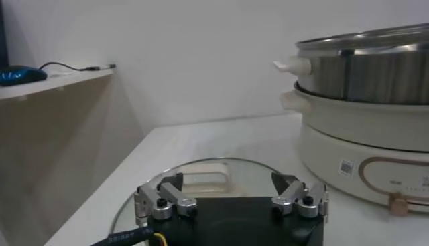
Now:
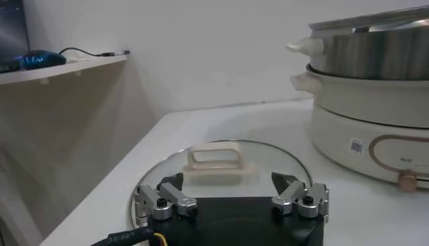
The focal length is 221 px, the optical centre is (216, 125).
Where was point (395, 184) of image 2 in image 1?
[387, 206]
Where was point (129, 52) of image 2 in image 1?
[114, 66]
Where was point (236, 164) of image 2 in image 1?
[224, 187]
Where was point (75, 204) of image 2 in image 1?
[56, 224]
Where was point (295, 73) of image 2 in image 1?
[283, 91]
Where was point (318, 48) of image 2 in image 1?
[305, 68]
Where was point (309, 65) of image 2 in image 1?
[296, 83]
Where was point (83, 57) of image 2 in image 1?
[66, 71]
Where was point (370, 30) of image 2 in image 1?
[355, 53]
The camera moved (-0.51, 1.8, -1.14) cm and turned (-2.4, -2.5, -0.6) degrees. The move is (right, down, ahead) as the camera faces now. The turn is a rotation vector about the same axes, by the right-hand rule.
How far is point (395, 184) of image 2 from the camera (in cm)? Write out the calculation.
In image 1: (387, 206)
Lens distortion: small
With the camera's turn undone = (387, 206) rotated by (2.4, 2.5, 0.6) degrees = (399, 200)
Shift in y = 200 - 184 = 16 px
Pixels from centre = 200 - 125 = 75 px
Depth = (focal length * move down - pixels from centre * move ahead) / shift = (221 * 1.8 - 75 * (-1.14)) / 16 = (397.8 - (-85.5)) / 16 = 483.3 / 16 = 30.2 cm
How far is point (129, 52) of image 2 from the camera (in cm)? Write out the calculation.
In image 1: (114, 66)
Lens distortion: small
With the camera's turn undone = (114, 66) rotated by (2.4, 2.5, 0.6) degrees = (125, 56)
Shift in x = 125 - 129 = -4 px, too small to triangulate
Depth by eye ~ 70.1 cm
